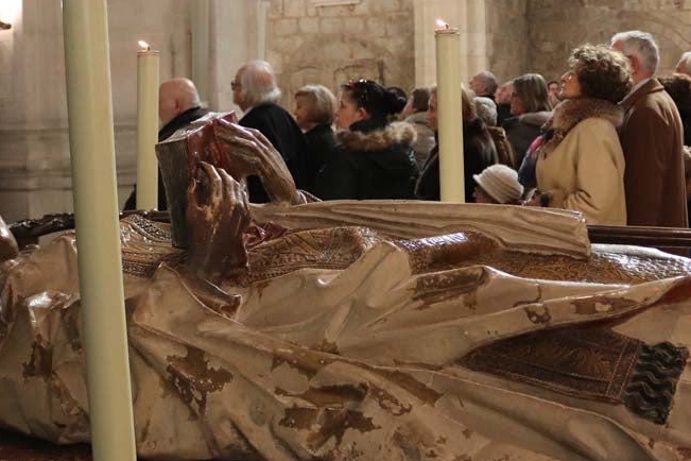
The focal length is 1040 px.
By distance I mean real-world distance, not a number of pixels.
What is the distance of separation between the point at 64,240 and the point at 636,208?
220cm

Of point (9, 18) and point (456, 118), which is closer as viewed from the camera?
point (456, 118)

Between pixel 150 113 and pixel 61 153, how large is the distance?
159 inches

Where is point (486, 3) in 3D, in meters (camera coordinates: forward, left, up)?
(12.00, -1.66, 2.66)

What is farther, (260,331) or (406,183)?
(406,183)

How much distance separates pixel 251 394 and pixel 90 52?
767 mm

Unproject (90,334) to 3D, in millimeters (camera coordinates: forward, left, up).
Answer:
(1103, 261, -105)

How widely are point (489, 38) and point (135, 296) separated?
10.7m

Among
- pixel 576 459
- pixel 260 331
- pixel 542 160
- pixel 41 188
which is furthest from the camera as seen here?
pixel 41 188

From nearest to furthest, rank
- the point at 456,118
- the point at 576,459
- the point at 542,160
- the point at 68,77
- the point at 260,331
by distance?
the point at 68,77
the point at 576,459
the point at 260,331
the point at 456,118
the point at 542,160

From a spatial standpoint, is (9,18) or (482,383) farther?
(9,18)

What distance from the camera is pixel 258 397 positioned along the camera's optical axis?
1670mm

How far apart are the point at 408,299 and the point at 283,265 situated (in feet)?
1.09

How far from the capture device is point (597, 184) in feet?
10.5

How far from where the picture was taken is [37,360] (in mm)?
1825

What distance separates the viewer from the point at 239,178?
210 cm

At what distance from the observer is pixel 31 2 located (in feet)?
19.4

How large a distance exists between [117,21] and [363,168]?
2290mm

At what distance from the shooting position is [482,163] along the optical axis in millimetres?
4311

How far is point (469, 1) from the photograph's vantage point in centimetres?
1194

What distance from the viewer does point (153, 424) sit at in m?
1.72

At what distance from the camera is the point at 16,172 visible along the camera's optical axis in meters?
6.04

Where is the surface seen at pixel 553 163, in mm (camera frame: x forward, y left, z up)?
(3266, -662, 214)
